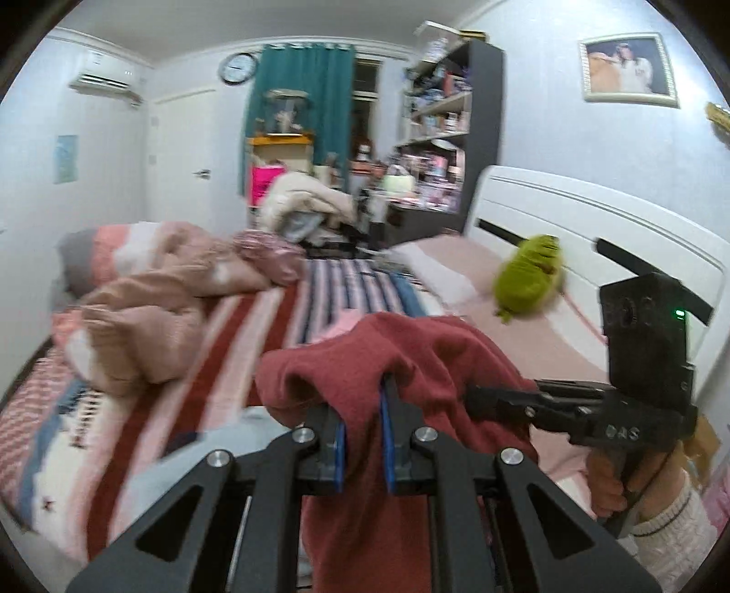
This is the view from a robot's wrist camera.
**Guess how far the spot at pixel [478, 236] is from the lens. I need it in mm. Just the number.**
1462

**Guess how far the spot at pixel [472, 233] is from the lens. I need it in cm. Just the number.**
152

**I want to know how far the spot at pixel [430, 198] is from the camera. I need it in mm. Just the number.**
1793

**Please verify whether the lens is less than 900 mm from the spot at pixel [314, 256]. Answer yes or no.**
No

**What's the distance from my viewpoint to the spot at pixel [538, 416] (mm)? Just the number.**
133

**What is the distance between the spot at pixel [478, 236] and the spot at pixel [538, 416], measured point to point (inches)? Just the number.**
60

